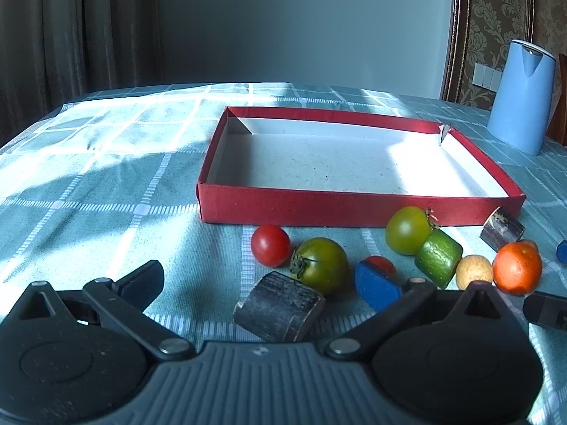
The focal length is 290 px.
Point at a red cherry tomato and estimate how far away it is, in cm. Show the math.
Position in the image: (271, 250)
Endpoints: (255, 230), (285, 261)
Size in the image = √((285 - 255)² + (261 - 230)²) = 43 px
Actual size ≈ 2.7 cm
Distance = focal length · actual size / size in the image = 290 · 2.7 / 43 = 18.2 cm
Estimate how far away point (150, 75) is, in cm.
118.7
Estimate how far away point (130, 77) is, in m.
1.059
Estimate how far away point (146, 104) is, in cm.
47.3
